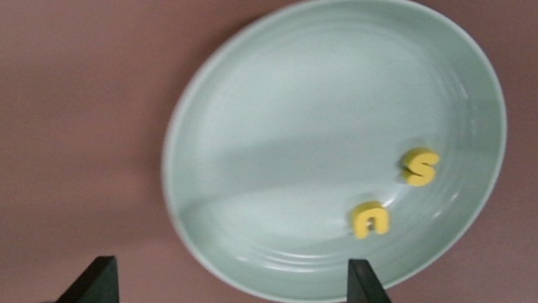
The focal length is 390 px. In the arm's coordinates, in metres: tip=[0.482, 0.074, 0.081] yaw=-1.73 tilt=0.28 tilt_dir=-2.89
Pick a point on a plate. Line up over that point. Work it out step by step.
Plate: at (294, 127)
Where the gripper would land: (227, 176)
Offset right in the picture ~ 0.040 m
Offset up in the picture ~ 0.029 m
Picture right, in the arm's axes = (cos(yaw), sin(yaw)) = (cos(-1.73), sin(-1.73)) = (-0.159, -0.987)
Picture up, in the arm's axes = (-sin(yaw), cos(yaw)) = (0.987, -0.159)
Move = offset right * picture right + offset up * picture up = 0.040 * (-0.159, -0.987) + 0.029 * (0.987, -0.159) = (0.022, -0.044) m
Goal = tip + move = (0.482, 0.074) + (0.022, -0.044) = (0.504, 0.030) m
Distance to move = sqrt(0.022**2 + (-0.044)**2) = 0.049 m
Lined up to begin with (within 0.02 m)? 0.049 >= 0.02, so no
